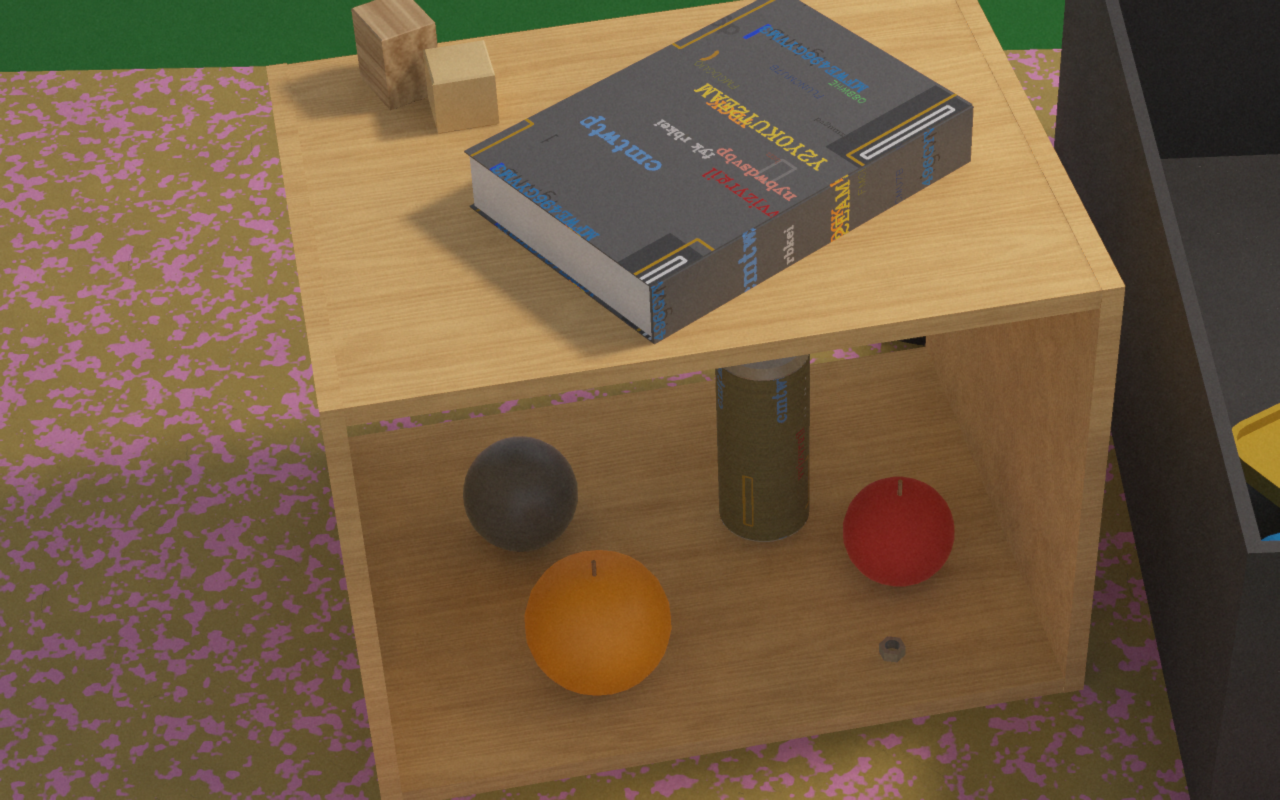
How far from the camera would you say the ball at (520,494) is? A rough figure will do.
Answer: ~1.5 meters
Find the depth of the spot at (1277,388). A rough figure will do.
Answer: ~1.7 meters
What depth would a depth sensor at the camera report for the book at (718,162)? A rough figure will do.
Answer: ~1.3 meters
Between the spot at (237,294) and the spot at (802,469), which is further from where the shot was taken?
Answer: the spot at (237,294)
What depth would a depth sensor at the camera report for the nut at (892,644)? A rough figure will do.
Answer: ~1.5 meters
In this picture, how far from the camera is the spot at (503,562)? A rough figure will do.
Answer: ~1.6 meters
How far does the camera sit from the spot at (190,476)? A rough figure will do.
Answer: ~1.6 meters
